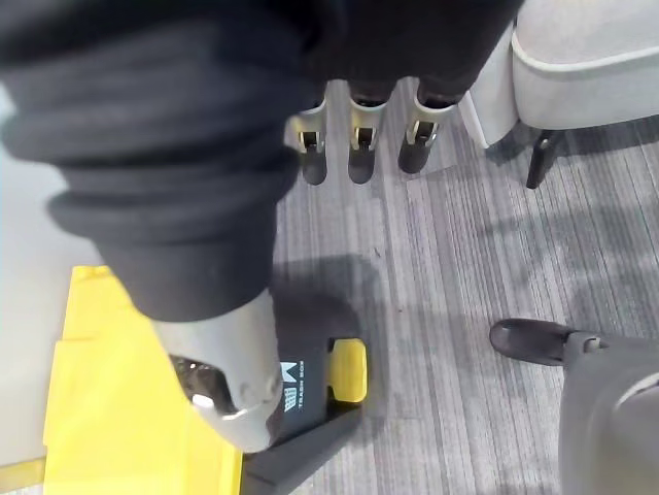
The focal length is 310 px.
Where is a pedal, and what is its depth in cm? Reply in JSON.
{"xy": [351, 370], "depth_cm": 61.6}
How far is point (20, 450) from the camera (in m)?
0.397
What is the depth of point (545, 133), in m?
0.459
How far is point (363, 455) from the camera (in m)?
0.615
